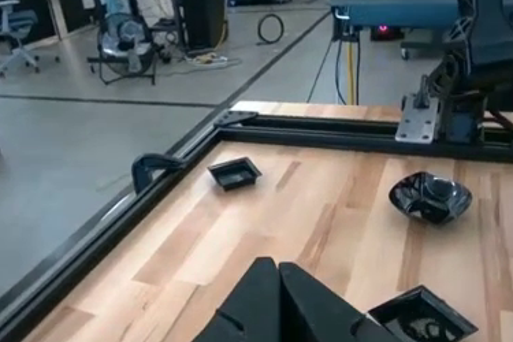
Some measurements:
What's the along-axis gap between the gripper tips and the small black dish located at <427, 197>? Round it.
37 cm ahead.
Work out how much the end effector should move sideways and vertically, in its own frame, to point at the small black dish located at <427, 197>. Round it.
Move the gripper 20 cm to the right and 11 cm down.
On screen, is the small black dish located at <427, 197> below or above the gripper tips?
In the picture, the small black dish located at <427, 197> is above the gripper tips.
